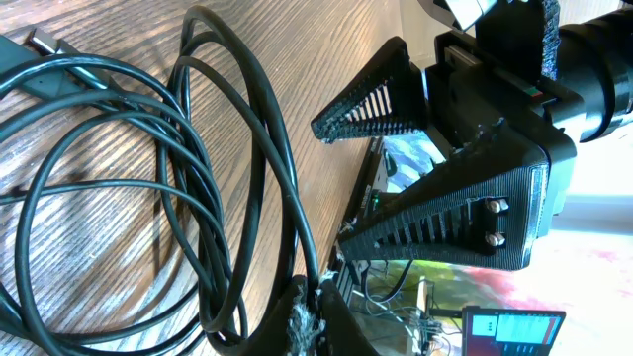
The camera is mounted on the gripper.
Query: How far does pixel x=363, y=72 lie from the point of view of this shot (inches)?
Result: 7.9 inches.
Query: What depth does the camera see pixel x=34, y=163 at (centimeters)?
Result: 12.0 centimeters.
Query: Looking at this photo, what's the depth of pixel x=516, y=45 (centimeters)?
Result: 13.6 centimeters.
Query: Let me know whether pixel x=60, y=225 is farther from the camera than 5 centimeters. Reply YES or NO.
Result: YES.
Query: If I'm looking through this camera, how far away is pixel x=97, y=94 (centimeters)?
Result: 12.8 centimeters.
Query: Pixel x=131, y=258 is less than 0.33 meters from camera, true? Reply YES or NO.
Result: YES.
